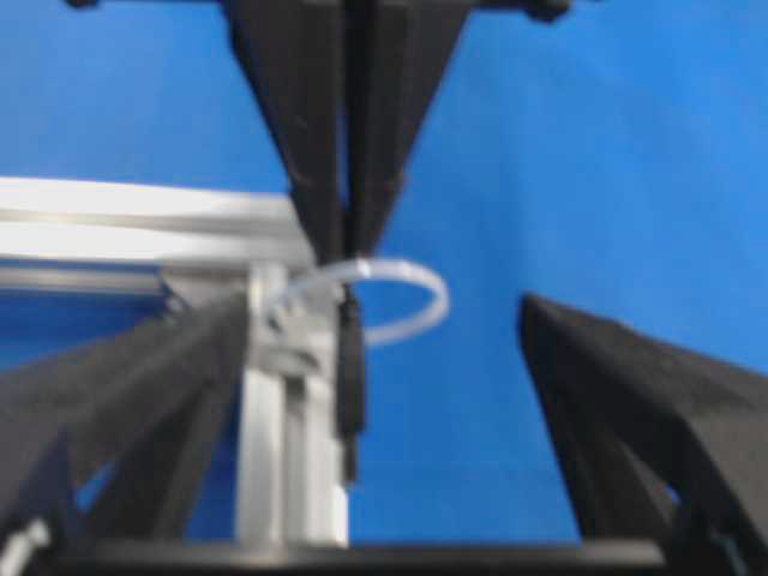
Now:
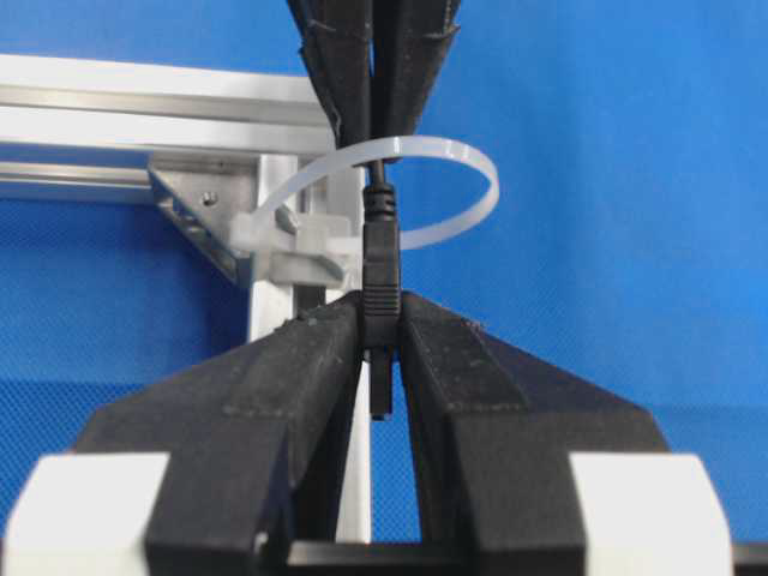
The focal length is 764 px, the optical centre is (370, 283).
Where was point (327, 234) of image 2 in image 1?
[308, 331]
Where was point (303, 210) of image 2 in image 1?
[288, 312]
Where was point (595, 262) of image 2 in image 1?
hidden
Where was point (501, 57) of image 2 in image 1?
[457, 175]
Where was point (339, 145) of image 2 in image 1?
[318, 264]
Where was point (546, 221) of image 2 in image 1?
[495, 317]
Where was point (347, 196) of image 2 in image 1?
[324, 300]
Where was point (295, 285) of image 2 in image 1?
[283, 374]
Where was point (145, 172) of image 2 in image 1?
[156, 277]
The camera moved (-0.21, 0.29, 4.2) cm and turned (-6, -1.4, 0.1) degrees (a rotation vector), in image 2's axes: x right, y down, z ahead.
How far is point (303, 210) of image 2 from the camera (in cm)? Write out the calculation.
Same point in image 1: (288, 312)
Lens distortion: small
Without the rotation = (288, 312) rotated by (6, 1.4, -0.1) degrees = (307, 232)
Parallax in y = 232 - 210 = 22 px
Pixels from centre = 232 - 283 = -51 px
Depth = (focal length · move down - pixels from centre · move ahead) / parallax = (764 · 0.29 - (-51) · 4.2) / 22 = (221.56 - (-214.2)) / 22 = 435.76 / 22 = 19.8 cm
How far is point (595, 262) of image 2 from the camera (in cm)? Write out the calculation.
Same point in image 1: hidden, so can't triangulate
Estimated depth ≈ 24.6 cm
